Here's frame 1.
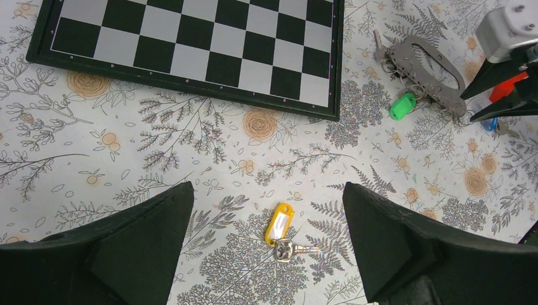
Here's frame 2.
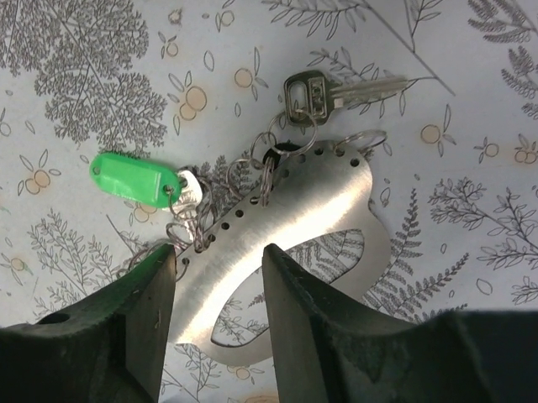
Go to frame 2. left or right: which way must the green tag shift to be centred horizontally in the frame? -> right
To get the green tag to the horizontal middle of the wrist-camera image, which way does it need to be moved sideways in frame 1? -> left
